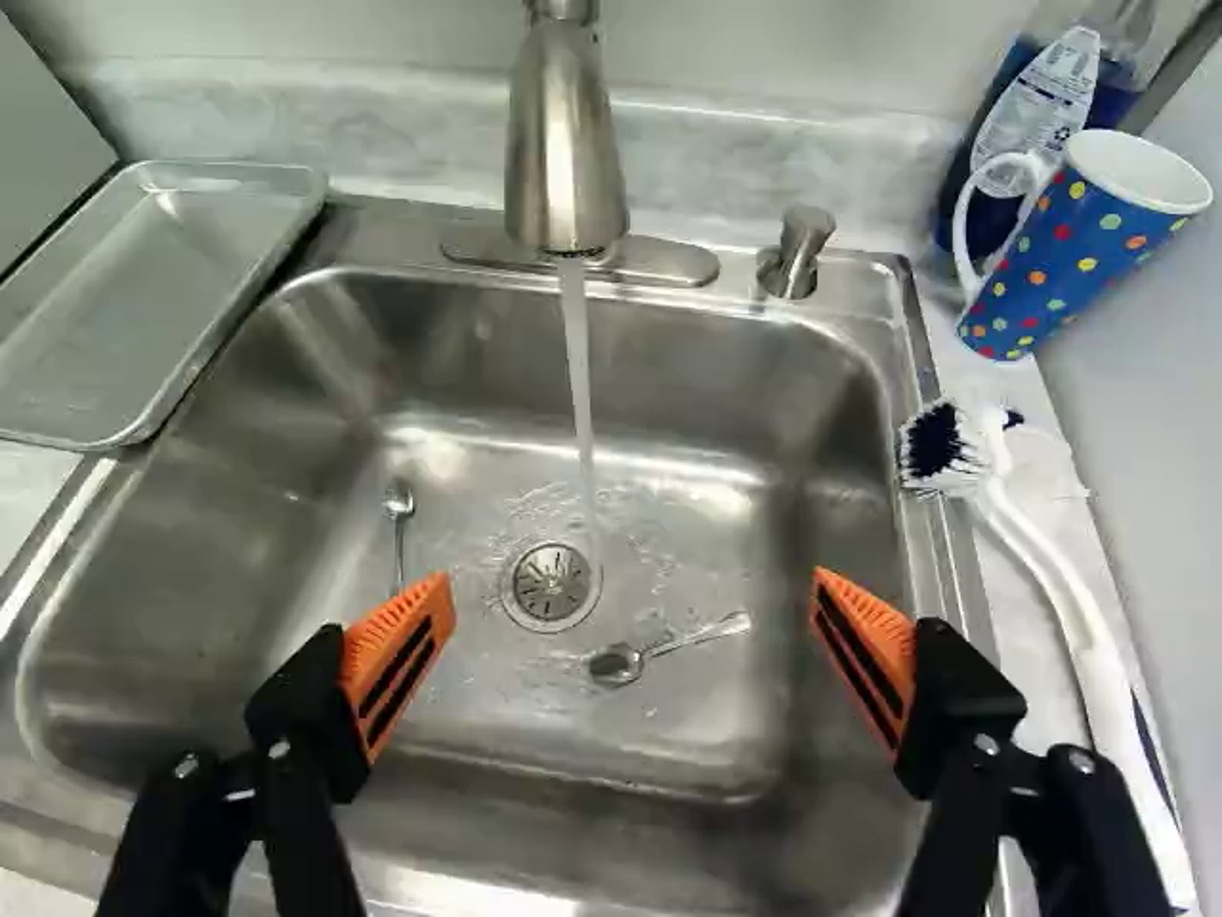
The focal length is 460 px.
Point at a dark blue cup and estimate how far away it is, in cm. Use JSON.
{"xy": [1121, 195], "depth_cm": 24.9}
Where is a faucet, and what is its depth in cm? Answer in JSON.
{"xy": [566, 199], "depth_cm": 17.2}
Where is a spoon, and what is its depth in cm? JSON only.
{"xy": [617, 667], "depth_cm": 45.7}
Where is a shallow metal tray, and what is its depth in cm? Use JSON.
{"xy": [117, 314], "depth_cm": 37.4}
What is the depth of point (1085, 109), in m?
0.27
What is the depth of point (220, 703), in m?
0.38
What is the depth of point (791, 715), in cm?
40.3
